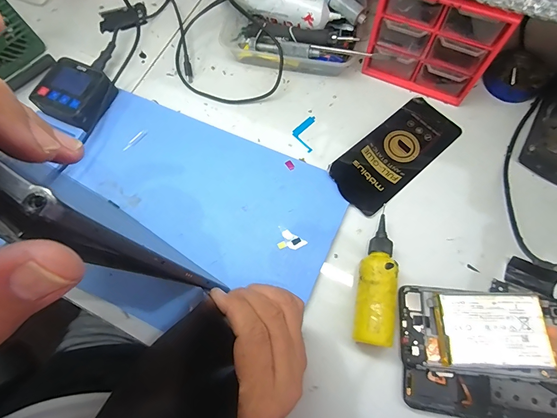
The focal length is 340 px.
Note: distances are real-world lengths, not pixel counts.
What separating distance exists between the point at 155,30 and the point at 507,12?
1.337 feet

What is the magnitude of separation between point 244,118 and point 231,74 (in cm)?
6.7

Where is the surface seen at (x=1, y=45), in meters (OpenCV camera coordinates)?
(-0.340, -0.201, 0.420)

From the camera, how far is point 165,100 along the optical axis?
0.427 meters

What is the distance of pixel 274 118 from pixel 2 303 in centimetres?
35.5

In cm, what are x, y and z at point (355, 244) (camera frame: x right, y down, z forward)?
(8.1, 3.7, 35.7)

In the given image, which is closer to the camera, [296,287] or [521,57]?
[296,287]

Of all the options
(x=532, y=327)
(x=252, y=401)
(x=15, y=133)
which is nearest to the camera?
(x=15, y=133)

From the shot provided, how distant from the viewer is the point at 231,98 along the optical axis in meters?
0.426

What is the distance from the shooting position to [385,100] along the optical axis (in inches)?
16.15

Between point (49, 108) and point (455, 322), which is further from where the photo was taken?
point (49, 108)

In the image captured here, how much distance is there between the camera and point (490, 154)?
381 mm

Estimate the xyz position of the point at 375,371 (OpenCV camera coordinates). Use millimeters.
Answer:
(89, 149, 314)

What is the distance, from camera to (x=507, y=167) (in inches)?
14.61

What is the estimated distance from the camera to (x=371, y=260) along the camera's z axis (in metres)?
0.322

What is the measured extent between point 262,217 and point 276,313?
5.32 inches

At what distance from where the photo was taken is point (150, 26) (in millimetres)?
465

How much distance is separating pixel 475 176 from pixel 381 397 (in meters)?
0.246

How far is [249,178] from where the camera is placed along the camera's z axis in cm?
37.7

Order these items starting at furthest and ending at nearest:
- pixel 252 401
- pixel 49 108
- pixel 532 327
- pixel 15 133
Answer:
pixel 49 108, pixel 532 327, pixel 252 401, pixel 15 133

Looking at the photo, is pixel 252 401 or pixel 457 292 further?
pixel 457 292

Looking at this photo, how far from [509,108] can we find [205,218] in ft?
1.225

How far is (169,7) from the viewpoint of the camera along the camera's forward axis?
0.470 m
